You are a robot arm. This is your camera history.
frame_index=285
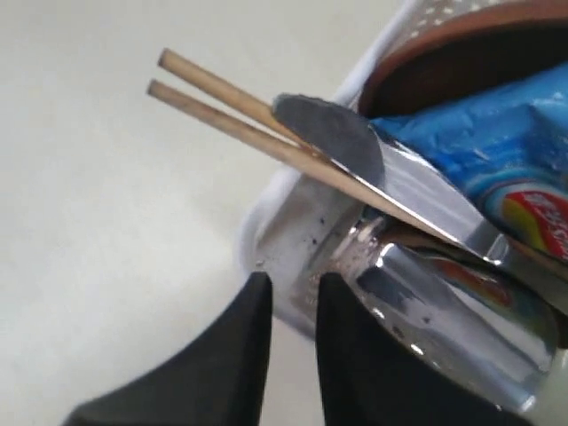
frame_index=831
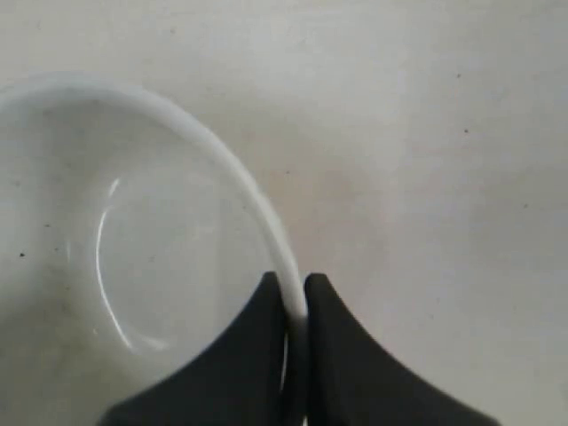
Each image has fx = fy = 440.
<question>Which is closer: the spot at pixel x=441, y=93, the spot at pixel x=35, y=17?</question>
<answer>I'd say the spot at pixel x=441, y=93.</answer>
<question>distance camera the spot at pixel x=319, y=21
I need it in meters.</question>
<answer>The camera is 0.150 metres from the spot at pixel x=319, y=21.</answer>
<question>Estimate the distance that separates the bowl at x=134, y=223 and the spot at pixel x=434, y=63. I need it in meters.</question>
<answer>Estimated: 0.115 metres.</answer>
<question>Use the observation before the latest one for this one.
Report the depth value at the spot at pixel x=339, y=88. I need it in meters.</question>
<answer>Close to 0.217 metres.</answer>
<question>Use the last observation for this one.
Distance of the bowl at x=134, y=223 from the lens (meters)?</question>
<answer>About 0.155 metres.</answer>
